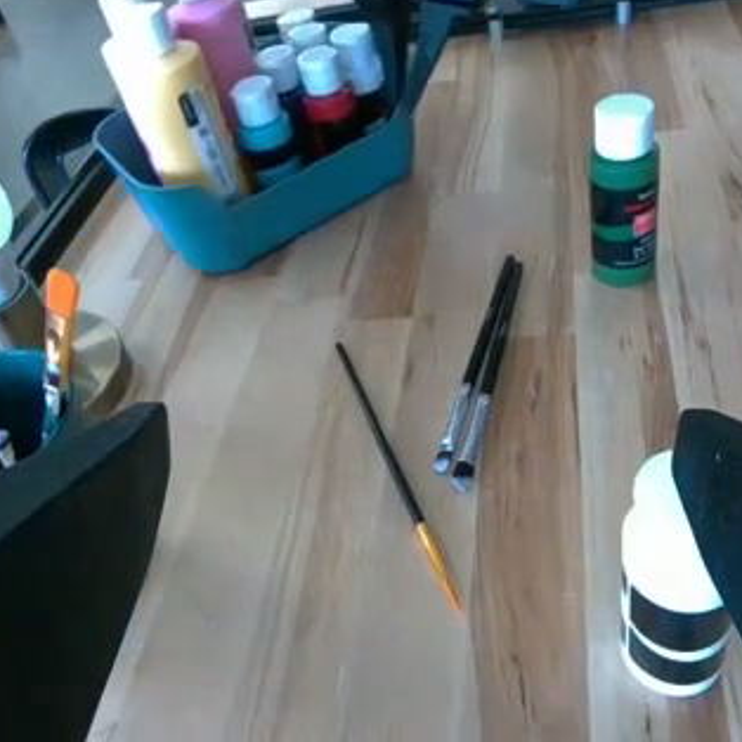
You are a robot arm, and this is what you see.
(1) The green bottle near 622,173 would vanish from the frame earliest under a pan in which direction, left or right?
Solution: left
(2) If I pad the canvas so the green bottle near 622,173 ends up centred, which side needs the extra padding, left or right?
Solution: right
